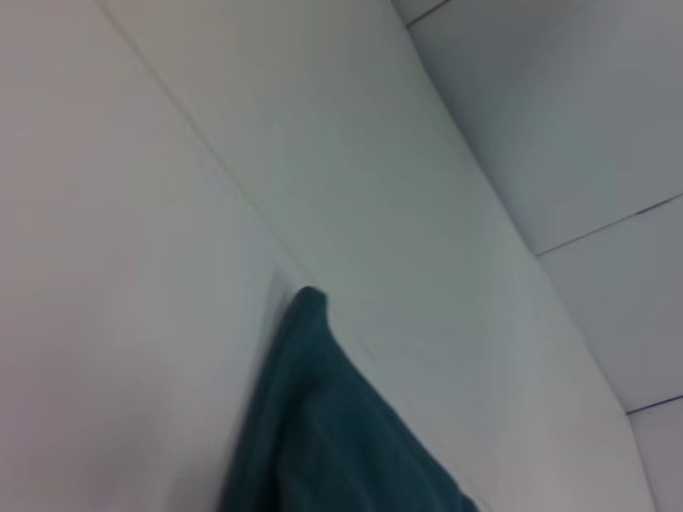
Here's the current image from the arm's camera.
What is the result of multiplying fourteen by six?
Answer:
Eighty-four
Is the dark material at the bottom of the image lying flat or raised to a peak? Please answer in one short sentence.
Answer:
It is raised to a peak.
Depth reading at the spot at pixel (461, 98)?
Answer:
Seen from the camera, the spot at pixel (461, 98) lies at a depth of 87.0cm.
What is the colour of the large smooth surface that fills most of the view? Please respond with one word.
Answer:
White
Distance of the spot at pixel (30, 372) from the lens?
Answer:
The spot at pixel (30, 372) lies at roughly 18.1cm from the camera.
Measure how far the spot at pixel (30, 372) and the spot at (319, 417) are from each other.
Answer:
Measured point to point, the spot at pixel (30, 372) and the spot at (319, 417) are 13.1cm apart.
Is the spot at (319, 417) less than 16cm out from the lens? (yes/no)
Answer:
no
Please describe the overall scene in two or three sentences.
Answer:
A large, smooth, pale surface fills most of the view, with a faint line running diagonally across it. A piece of dark teal material rises to a narrow peak at the bottom of the image. At the upper right, a light grey area is divided by thin dark lines.
